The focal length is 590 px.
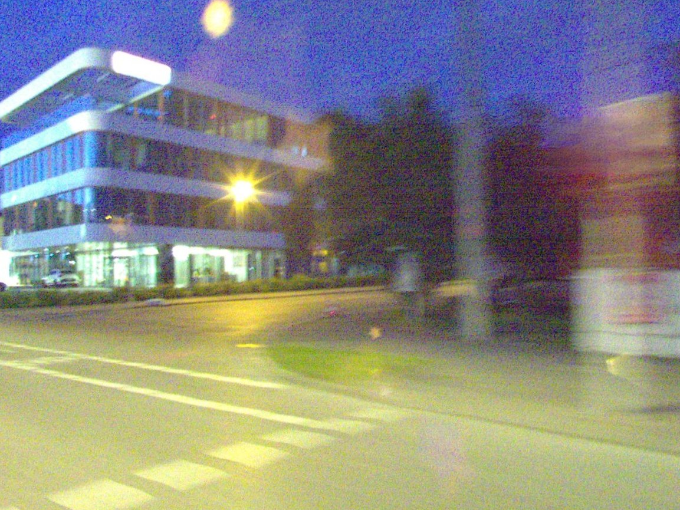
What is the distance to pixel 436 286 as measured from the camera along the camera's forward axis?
15825 millimetres

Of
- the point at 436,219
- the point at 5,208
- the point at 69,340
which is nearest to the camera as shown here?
the point at 436,219

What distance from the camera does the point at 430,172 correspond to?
1573cm

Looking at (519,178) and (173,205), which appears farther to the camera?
(173,205)

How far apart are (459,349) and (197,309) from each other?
20634 millimetres

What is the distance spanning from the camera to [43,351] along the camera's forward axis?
16.0 meters

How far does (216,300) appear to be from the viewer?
32.7m

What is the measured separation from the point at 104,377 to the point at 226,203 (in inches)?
1378

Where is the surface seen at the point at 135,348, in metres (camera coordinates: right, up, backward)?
(-5.80, -2.58, -16.28)

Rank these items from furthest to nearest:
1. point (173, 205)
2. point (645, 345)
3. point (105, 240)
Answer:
point (173, 205) > point (105, 240) > point (645, 345)

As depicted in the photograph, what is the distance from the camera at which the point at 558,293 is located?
18619mm

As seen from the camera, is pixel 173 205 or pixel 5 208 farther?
pixel 5 208

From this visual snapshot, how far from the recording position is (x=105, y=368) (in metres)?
12.6

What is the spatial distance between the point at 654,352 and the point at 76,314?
24809 millimetres

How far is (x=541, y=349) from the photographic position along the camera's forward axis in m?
12.0

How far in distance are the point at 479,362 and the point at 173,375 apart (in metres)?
5.88

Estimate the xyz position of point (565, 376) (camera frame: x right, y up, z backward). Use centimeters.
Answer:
(352, -186, -943)

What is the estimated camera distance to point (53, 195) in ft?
131

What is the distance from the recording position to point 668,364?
10286 mm

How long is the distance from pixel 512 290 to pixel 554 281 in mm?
2938

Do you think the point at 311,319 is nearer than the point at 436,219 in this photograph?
No

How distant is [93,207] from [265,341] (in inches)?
987

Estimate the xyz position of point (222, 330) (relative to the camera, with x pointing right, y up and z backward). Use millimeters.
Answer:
(-4154, -2596, -20500)
